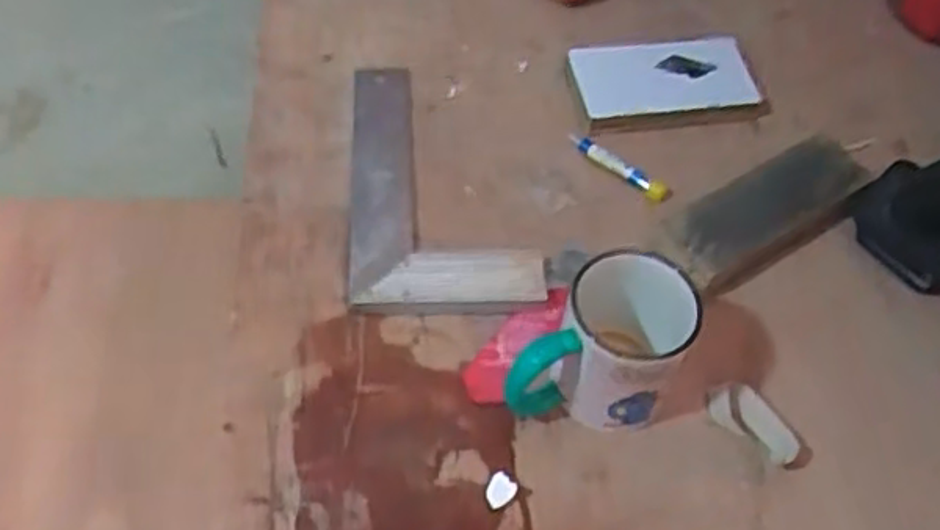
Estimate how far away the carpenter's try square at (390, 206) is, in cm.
73.8
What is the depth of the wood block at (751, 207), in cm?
72.6
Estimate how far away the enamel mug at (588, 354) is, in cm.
61.2
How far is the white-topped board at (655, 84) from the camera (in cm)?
80.1
